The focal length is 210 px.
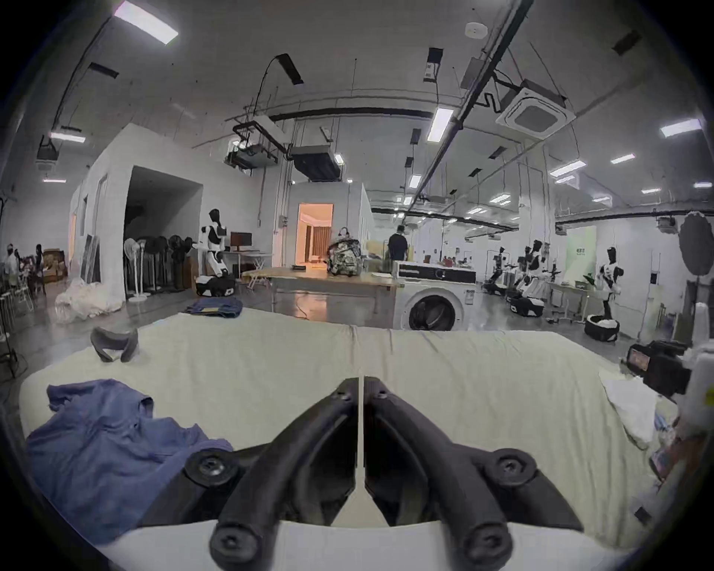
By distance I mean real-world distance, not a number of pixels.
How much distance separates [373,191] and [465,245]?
404.6cm

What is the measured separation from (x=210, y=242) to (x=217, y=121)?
411.2cm

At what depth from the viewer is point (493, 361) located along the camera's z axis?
1.985 feet

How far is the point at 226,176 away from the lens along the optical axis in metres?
4.328

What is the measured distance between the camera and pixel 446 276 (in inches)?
54.19

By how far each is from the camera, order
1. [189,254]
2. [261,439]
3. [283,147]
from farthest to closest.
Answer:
[283,147], [189,254], [261,439]

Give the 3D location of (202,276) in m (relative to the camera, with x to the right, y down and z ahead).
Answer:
(-2.739, -0.166, 3.114)

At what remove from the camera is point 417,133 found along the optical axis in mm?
5719

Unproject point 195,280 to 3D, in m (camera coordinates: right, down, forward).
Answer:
(-2.839, -0.093, 3.038)

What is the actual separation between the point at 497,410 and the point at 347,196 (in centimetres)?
652.0

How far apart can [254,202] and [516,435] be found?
6890mm

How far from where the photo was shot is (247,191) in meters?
5.230

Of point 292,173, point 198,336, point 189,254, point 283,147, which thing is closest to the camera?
point 198,336

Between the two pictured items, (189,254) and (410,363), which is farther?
(189,254)

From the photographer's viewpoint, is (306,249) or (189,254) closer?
(189,254)

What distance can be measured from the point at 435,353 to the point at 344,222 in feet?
19.643

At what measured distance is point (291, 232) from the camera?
20.894 ft

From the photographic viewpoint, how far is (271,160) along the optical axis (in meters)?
4.921

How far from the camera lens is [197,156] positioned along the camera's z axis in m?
3.251

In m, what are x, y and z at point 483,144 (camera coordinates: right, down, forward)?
(4.313, -4.844, 5.357)

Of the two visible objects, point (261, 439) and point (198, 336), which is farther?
point (198, 336)

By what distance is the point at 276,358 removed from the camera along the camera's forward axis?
564mm

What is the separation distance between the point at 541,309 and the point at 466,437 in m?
4.459
